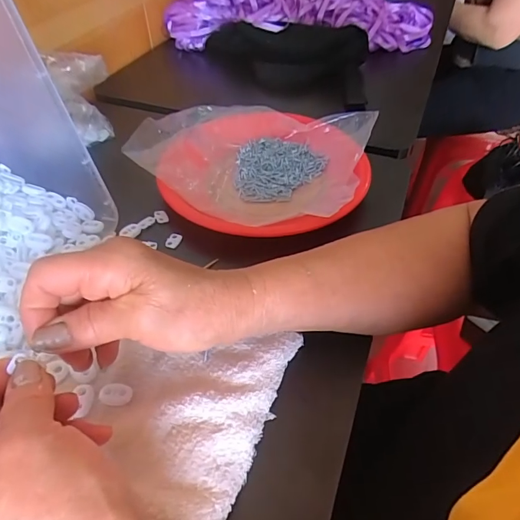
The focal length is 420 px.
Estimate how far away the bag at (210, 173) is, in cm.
47.6
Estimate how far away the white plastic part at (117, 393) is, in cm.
28.7
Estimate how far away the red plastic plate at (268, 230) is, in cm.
46.6
